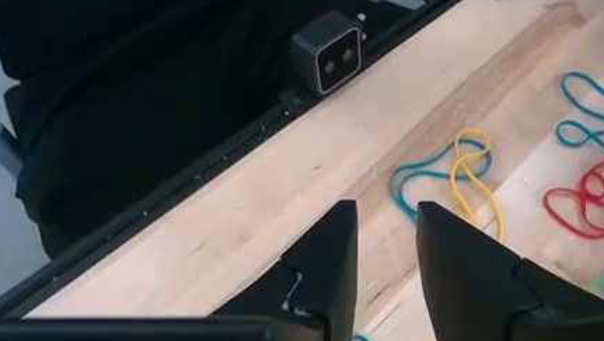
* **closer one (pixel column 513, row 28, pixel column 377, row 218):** Pixel column 377, row 218.
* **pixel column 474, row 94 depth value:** 34.5 centimetres.
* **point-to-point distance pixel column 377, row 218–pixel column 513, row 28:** 22.5 centimetres.
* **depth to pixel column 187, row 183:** 32.2 centimetres.
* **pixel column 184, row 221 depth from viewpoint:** 30.7 centimetres.
